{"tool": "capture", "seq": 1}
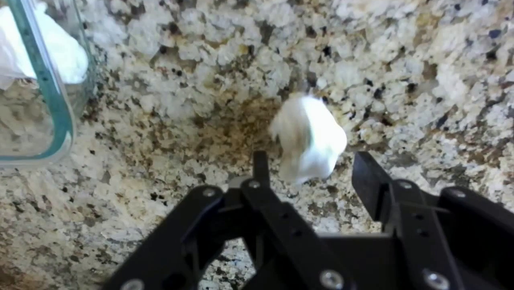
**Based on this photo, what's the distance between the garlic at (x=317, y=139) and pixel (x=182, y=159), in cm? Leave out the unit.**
11.1

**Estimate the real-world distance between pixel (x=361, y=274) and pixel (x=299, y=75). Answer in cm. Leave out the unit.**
13.4

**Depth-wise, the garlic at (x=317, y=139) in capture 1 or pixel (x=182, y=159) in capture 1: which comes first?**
garlic at (x=317, y=139) in capture 1

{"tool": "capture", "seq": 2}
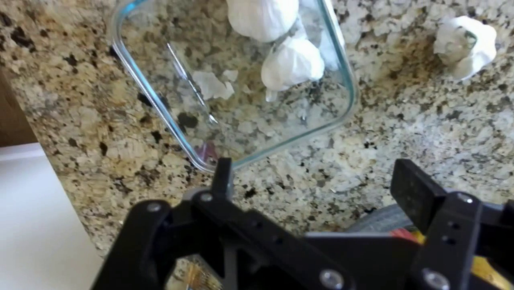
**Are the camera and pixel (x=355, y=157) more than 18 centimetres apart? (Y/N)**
Y

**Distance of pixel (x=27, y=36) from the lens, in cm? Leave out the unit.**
29.3

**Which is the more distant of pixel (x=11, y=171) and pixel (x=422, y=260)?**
pixel (x=11, y=171)

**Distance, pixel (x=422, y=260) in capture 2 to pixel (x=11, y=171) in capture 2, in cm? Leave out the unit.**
153.7

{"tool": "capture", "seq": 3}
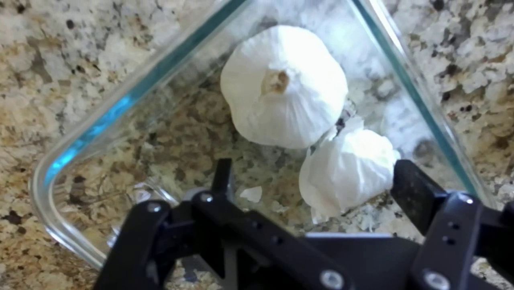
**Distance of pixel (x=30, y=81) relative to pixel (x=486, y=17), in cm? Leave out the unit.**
25.8

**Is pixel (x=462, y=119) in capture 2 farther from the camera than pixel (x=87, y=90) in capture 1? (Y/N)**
Y

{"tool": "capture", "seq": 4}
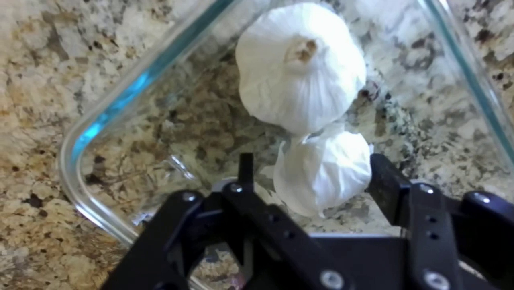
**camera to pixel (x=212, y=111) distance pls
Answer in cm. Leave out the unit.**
17.7

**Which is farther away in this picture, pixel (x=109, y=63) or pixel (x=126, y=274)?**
pixel (x=109, y=63)

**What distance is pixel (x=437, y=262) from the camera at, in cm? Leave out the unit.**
7.4

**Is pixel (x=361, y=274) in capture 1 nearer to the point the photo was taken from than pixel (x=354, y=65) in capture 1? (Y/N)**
Y

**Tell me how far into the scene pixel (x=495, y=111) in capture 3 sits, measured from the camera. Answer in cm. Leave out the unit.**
18.0

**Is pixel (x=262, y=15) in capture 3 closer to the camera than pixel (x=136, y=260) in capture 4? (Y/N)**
N

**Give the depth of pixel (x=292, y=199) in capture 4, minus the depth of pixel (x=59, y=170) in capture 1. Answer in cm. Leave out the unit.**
-8.2

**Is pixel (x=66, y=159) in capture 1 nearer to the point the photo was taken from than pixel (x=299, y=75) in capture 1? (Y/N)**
N

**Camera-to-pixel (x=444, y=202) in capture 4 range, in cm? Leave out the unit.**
11.6

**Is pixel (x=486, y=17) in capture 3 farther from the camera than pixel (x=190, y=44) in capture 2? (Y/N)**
N

